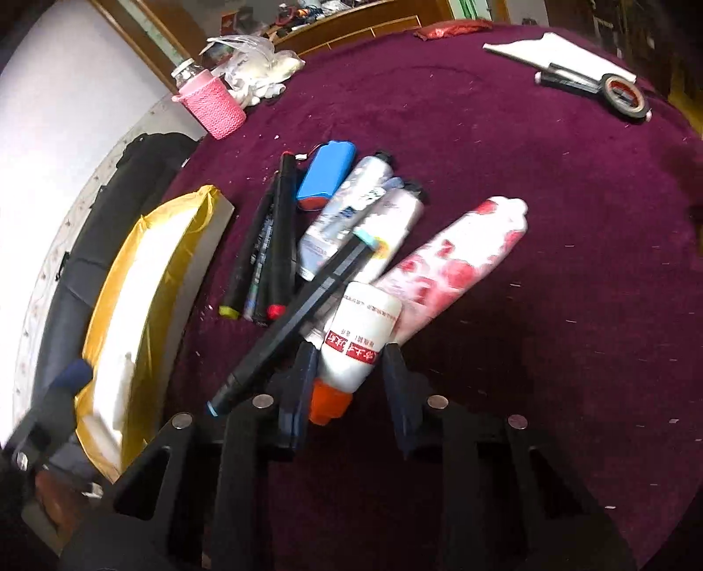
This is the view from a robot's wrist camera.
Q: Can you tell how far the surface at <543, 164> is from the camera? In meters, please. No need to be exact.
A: About 0.14 m from the camera.
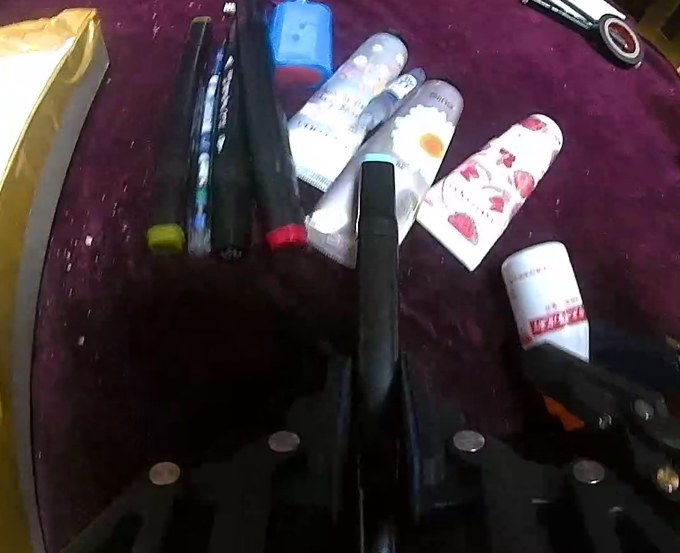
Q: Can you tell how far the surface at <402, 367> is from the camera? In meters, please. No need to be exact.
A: About 0.11 m from the camera.
